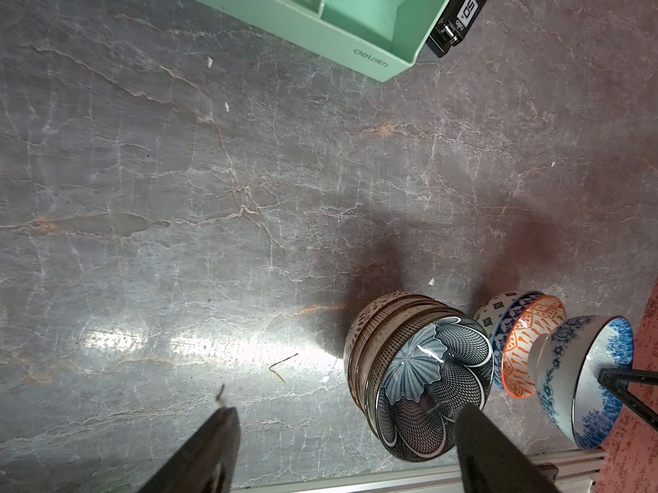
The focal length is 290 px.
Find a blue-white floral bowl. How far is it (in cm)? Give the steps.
Position in the image: (589, 344)
Opposite edges: (579, 446), (582, 316)
Apparent size = sqrt((582 - 579)^2 + (446 - 316)^2) = 130 px
Real size ≈ 11.3 cm
Distance = focal length * real size / apparent size = 290 * 11.3 / 130 = 25.2 cm
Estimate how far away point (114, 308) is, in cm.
21.4
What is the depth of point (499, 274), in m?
0.393
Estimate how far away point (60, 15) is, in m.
0.176
